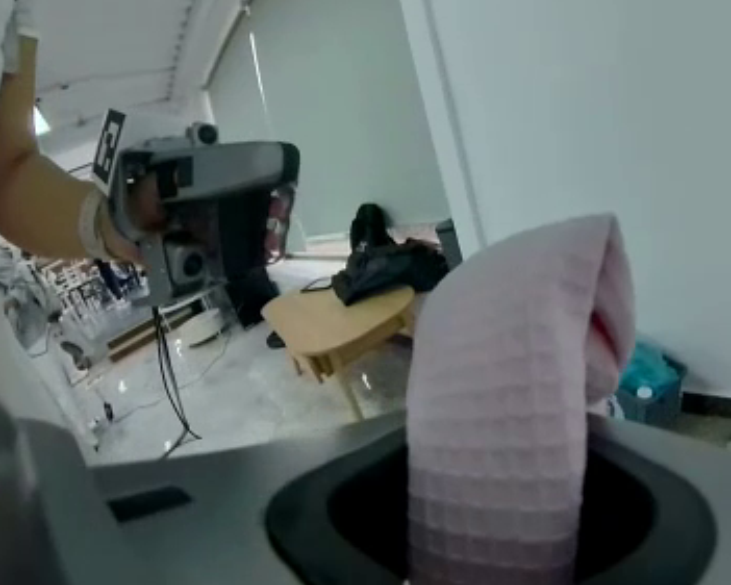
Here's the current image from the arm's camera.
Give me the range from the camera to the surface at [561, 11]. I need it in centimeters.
Approx. 48 cm
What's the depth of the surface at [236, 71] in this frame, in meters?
Approx. 2.45 m
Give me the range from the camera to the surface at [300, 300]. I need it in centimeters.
Approx. 152 cm
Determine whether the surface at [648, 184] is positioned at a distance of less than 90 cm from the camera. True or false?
True
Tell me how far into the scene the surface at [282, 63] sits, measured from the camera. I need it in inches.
Approx. 73 in
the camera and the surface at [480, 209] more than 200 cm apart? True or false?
False
